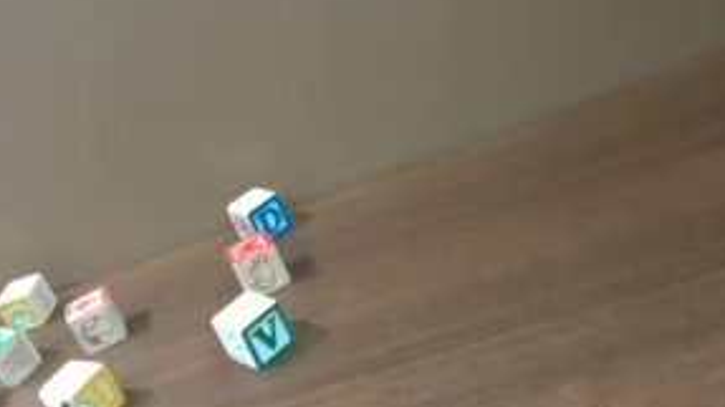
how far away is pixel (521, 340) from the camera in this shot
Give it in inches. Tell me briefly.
Seen from the camera, pixel (521, 340) lies at a depth of 15.8 inches.
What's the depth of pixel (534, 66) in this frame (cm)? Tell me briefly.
Pixel (534, 66) appears at a camera distance of 59.5 centimetres.
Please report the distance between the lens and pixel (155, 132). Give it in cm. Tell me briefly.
From where the picture was taken, pixel (155, 132) is about 59.9 centimetres away.
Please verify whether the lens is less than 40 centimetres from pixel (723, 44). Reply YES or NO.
NO
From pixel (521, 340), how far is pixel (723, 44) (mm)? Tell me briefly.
Pixel (723, 44) lies at a distance from pixel (521, 340) of about 321 millimetres.
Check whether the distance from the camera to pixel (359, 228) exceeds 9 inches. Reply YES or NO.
YES
